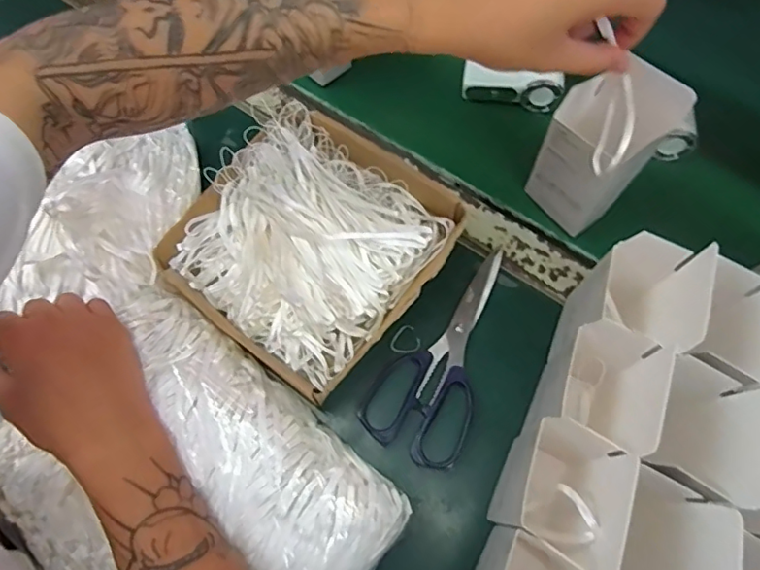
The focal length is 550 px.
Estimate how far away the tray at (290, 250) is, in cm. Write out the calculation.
Opposite edges: (396, 158), (239, 343)
True size across the line of sight ≈ 20.3 cm
Size in pixels = √((396 − 239)² + (343 − 158)²) = 243 px
Depth = focal length × true size ÷ size in pixels = 550 × 20.3 ÷ 243 = 45.9 cm
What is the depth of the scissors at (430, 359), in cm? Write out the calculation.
Opposite edges: (495, 250), (391, 441)
True size across the line of sight ≈ 17.7 cm
Size in pixels = √((495 − 391)² + (441 − 250)²) = 217 px
Depth = focal length × true size ÷ size in pixels = 550 × 17.7 ÷ 217 = 44.9 cm
